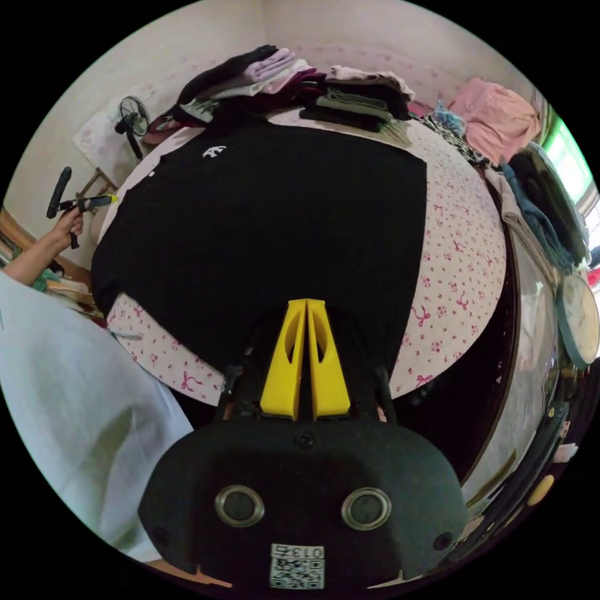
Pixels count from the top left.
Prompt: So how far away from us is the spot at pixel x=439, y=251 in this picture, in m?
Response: 0.234 m

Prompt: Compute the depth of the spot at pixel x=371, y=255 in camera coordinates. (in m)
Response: 0.230 m

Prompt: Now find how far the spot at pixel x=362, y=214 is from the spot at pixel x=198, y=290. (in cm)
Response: 27.1 cm

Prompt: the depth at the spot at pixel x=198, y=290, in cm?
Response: 22.7 cm

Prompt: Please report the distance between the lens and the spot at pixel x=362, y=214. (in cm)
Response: 25.0 cm

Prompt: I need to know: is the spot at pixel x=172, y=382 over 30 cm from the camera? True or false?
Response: false

